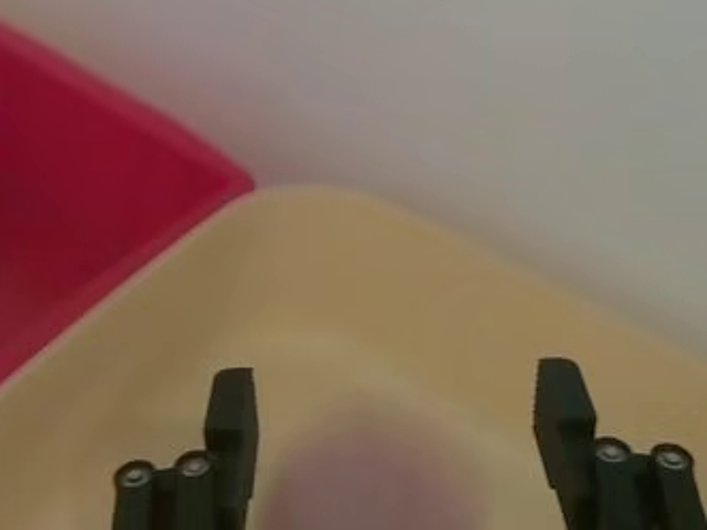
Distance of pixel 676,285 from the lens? 0.327 m
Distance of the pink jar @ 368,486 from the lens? 0.313 m
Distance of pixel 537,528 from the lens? 0.314 m
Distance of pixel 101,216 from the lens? 0.373 m
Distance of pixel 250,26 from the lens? 0.351 m
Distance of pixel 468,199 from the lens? 0.347 m
